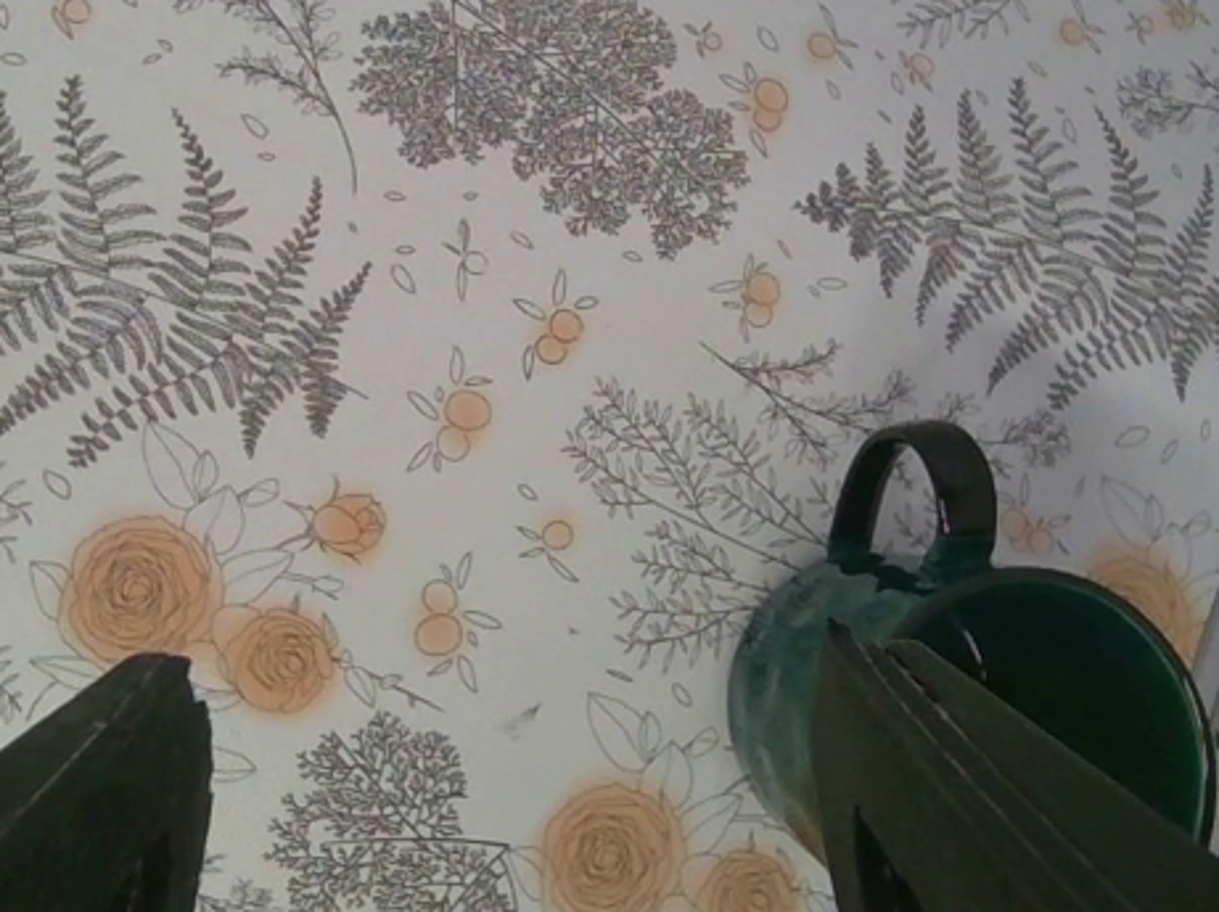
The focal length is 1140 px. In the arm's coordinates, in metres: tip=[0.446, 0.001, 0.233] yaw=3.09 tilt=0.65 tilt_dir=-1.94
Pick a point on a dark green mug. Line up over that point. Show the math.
Dark green mug: at (1032, 630)
Spot straight below the gripper: (366, 569)
Error right in the image ≈ 0.155 m
Error up in the image ≈ -0.014 m
Image right, in the arm's axes = (cos(yaw), sin(yaw)) = (cos(3.09), sin(3.09)) = (-0.999, 0.052)
Image up, in the arm's axes = (-sin(yaw), cos(yaw)) = (-0.052, -0.999)
Move = error right × image right + error up × image up = 0.155 × (-0.999, 0.052) + (-0.014) × (-0.052, -0.999) = (-0.154, 0.022) m
Goal = tip + move = (0.446, 0.001) + (-0.154, 0.022) = (0.292, 0.023) m
Distance to move = √((-0.154)² + 0.022²) = 0.156 m
Lined up before the move (within 0.02 m)? 0.156 ≥ 0.02, so no
